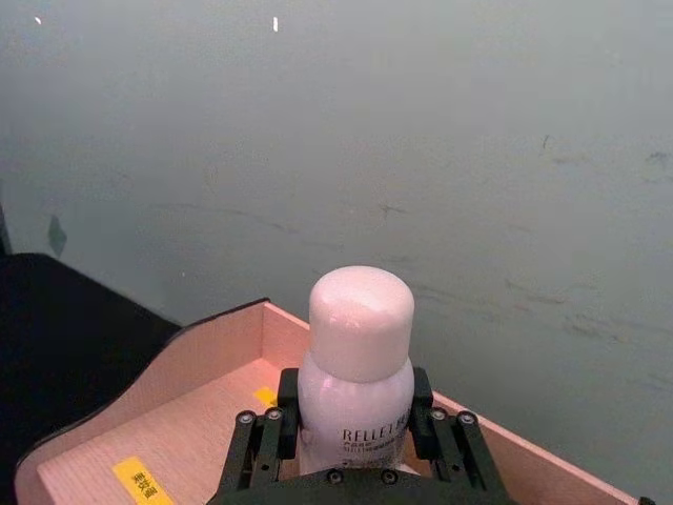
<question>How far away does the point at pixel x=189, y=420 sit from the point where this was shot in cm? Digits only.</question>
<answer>28.8</answer>
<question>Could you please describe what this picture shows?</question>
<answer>A black gripper holds a white bottle with a rounded cap above a light wooden tray or shelf with yellow labels, in front of a scuffed grey wall.</answer>
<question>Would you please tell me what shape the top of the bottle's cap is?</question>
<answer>The top of the cap is rounded, like a dome.</answer>
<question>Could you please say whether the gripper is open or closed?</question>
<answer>Closed around the item it holds.</answer>
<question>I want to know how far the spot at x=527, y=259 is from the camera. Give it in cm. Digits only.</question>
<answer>29.5</answer>
